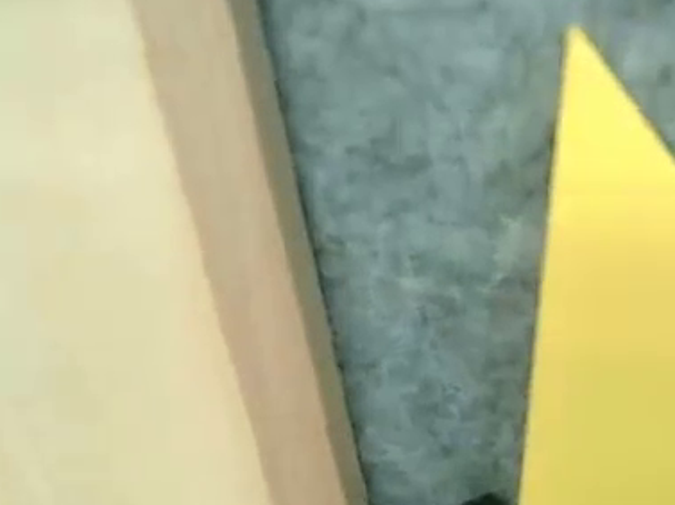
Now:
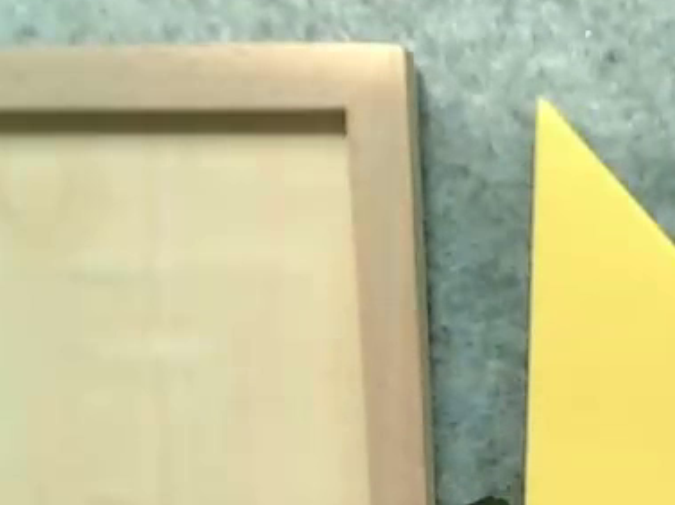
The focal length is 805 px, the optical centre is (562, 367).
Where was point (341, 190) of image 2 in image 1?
[134, 44]
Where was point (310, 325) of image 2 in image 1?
[138, 255]
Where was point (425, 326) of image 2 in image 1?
[305, 247]
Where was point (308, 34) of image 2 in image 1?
out of view
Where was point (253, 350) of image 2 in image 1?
[66, 296]
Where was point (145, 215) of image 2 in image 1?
out of view
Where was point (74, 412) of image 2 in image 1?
out of view
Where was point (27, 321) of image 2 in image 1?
out of view
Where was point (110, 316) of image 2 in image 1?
out of view
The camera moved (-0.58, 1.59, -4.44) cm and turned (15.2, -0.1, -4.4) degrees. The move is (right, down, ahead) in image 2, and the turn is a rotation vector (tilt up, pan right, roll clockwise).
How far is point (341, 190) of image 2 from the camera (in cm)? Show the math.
Same point in image 1: (134, 44)
Lens distortion: small
Without the rotation = (134, 44) rotated by (-15.2, 0.1, 4.4) degrees = (182, 244)
Shift in x = 182 - 341 = -159 px
Pixels from centre = 182 - 562 = -380 px
Depth = (focal length × move right - pixels from centre × move ahead) / shift = (805 × (-0.58) - (-380) × (-4.44)) / (-159) = (-466.9 - 1687.2) / (-159) = -2154.1 / (-159) = 13.5 cm
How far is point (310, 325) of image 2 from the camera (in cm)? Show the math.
Same point in image 1: (138, 255)
Lens distortion: small
Without the rotation = (138, 255) rotated by (-15.2, 0.1, 4.4) degrees = (144, 438)
Shift in x = 144 - 310 = -166 px
Pixels from centre = 144 - 562 = -418 px
Depth = (focal length × move right - pixels from centre × move ahead) / shift = (805 × (-0.58) - (-418) × (-4.44)) / (-166) = (-466.9 - 1855.92) / (-166) = -2322.82 / (-166) = 14.0 cm
